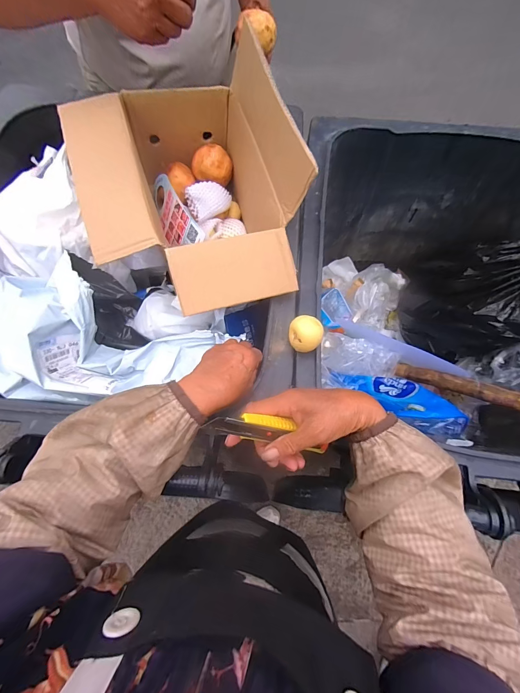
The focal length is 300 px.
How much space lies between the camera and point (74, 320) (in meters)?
0.426

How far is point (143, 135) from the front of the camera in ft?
1.767

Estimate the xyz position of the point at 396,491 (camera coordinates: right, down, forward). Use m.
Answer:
(0.125, 0.132, 0.276)

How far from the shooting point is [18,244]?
0.468 metres

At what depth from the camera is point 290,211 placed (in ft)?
1.405

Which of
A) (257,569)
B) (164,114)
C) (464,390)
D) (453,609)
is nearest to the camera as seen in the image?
(453,609)

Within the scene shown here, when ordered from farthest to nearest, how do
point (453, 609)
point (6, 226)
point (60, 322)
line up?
point (6, 226), point (60, 322), point (453, 609)

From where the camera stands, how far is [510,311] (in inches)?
22.32

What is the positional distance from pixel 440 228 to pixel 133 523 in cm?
138.2

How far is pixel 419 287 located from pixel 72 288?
72.8 cm

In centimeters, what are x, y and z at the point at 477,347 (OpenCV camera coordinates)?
(47.1, 0.2, 65.3)

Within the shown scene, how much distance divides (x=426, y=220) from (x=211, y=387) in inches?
27.52

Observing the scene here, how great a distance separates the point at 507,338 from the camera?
1.962 ft

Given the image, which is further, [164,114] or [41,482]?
[164,114]

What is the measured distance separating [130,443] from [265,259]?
0.288 meters

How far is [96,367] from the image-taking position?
454mm

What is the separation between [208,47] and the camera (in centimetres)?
61.8

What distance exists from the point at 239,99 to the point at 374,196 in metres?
0.359

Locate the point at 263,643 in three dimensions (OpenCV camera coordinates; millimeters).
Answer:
(3, 218, 222)

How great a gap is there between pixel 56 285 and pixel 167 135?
342 millimetres

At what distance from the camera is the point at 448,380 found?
0.627 m

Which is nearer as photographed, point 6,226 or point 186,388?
point 186,388

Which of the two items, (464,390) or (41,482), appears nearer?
(41,482)
